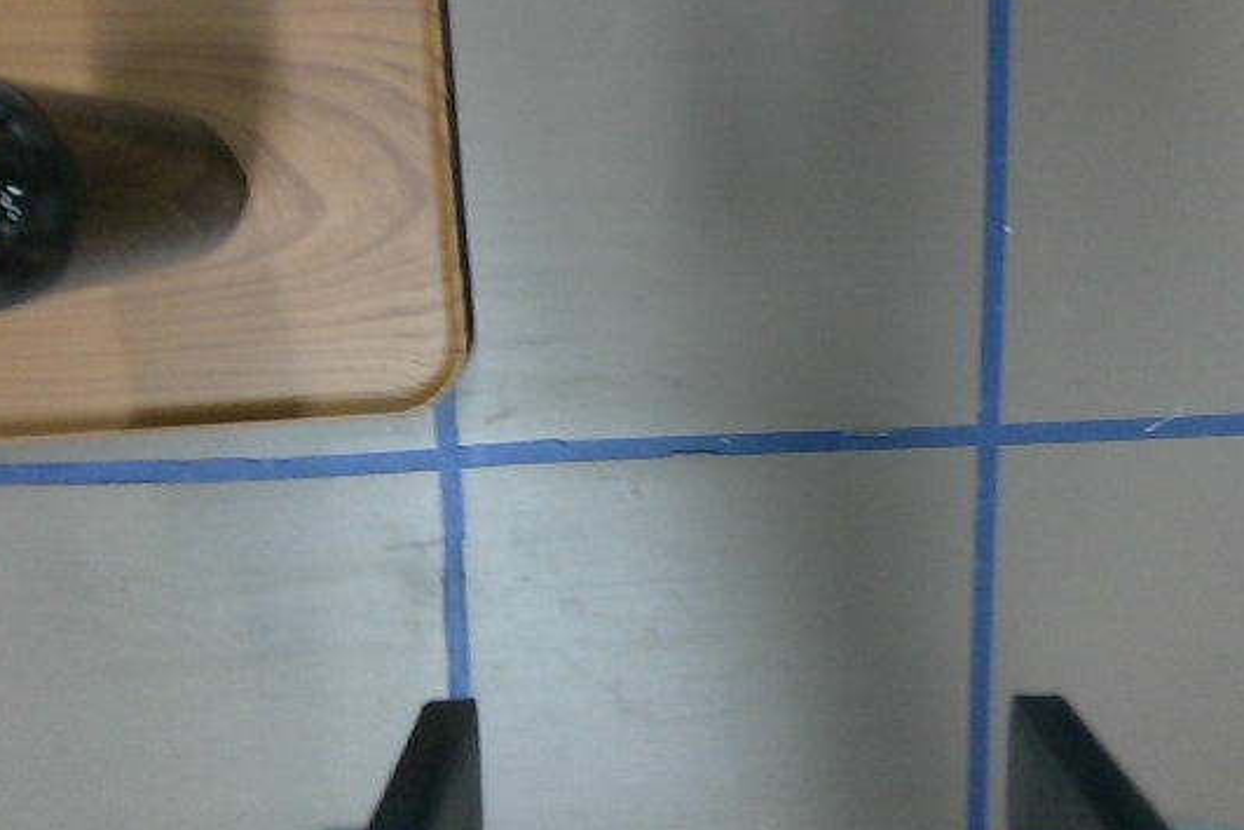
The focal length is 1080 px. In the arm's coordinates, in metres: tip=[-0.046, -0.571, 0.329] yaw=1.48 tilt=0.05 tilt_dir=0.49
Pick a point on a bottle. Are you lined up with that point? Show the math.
Bottle: pixel (31, 188)
Spot straight below the gripper: (664, 375)
Error right in the image ≈ -0.180 m
Error up in the image ≈ 0.082 m
Image right, in the arm's axes = (cos(yaw), sin(yaw)) = (cos(1.48), sin(1.48)) = (0.091, 0.996)
Image up, in the arm's axes = (-sin(yaw), cos(yaw)) = (-0.996, 0.091)
Move = error right · image right + error up · image up = -0.180 · (0.091, 0.996) + 0.082 · (-0.996, 0.091) = (-0.098, -0.172) m
New position = tip + move = (-0.046, -0.571) + (-0.098, -0.172) = (-0.144, -0.743) m
Distance to move = √((-0.098)² + (-0.172)²) = 0.198 m
Lined up (within 0.02 m)? 0.198 ≥ 0.02, so no
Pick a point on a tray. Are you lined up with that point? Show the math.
Tray: pixel (270, 12)
Spot straight below the gripper: (664, 375)
Error right in the image ≈ -0.162 m
Error up in the image ≈ 0.154 m
Image right, in the arm's axes = (cos(yaw), sin(yaw)) = (cos(1.48), sin(1.48)) = (0.091, 0.996)
Image up, in the arm's axes = (-sin(yaw), cos(yaw)) = (-0.996, 0.091)
Move = error right · image right + error up · image up = -0.162 · (0.091, 0.996) + 0.154 · (-0.996, 0.091) = (-0.168, -0.147) m
New position = tip + move = (-0.046, -0.571) + (-0.168, -0.147) = (-0.214, -0.718) m
Distance to move = √((-0.168)² + (-0.147)²) = 0.223 m
Lined up (within 0.02 m)? 0.223 ≥ 0.02, so no
